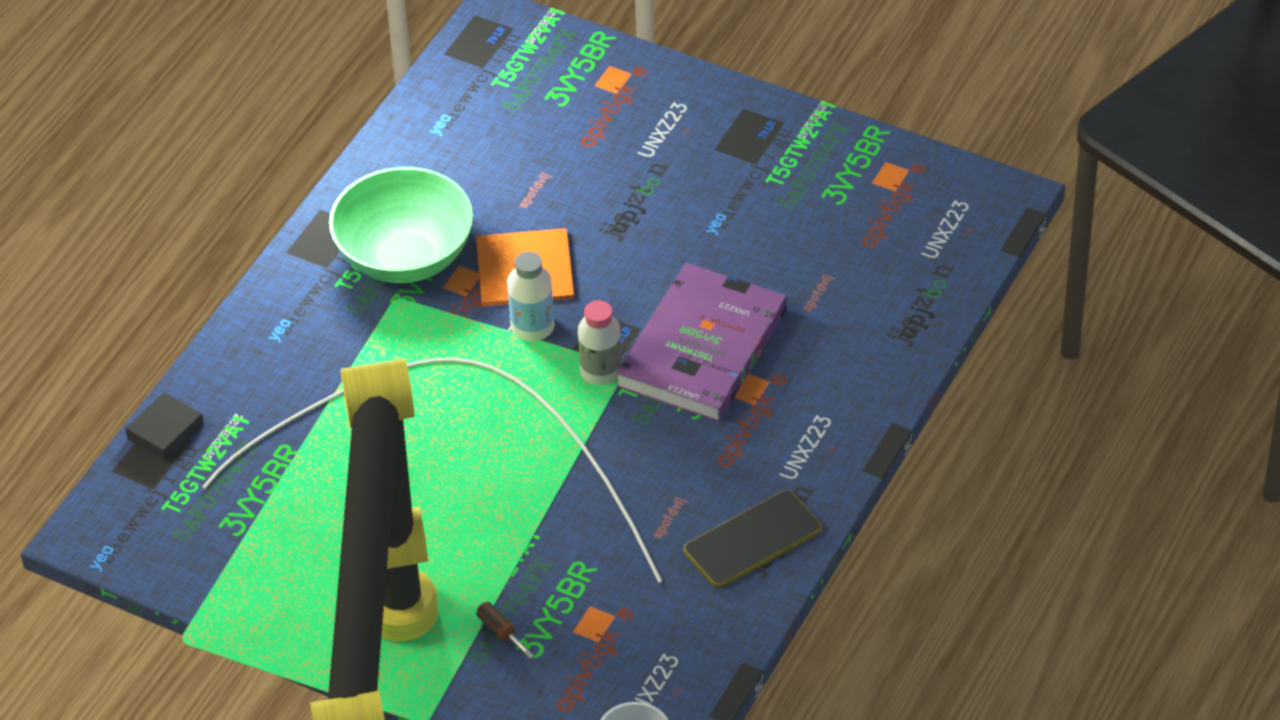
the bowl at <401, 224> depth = 4.26 m
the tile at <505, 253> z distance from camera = 4.23 m
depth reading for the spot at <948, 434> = 5.28 m
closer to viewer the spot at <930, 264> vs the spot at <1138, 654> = the spot at <930, 264>
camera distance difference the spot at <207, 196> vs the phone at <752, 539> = 1.69 m
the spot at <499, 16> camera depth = 4.50 m
